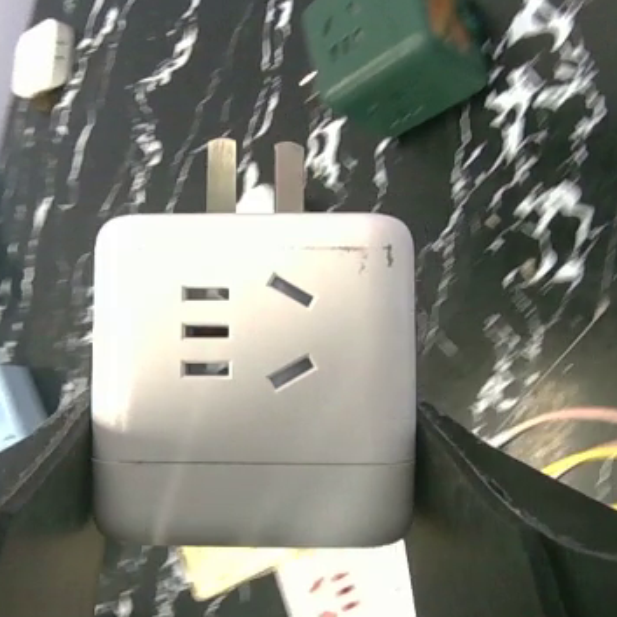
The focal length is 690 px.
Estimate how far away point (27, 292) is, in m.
0.572
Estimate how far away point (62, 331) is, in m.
0.529
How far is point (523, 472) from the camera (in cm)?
9.6
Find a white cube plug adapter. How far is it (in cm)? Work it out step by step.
Position in the image: (254, 395)
Endpoints: (250, 544), (257, 214)
Size in pixels = sqrt((257 - 250)**2 + (544 - 214)**2) = 330 px
Physical size ~ 5.6 cm
Depth = focal length * physical size / size in pixels = 690 * 5.6 / 330 = 11.7 cm
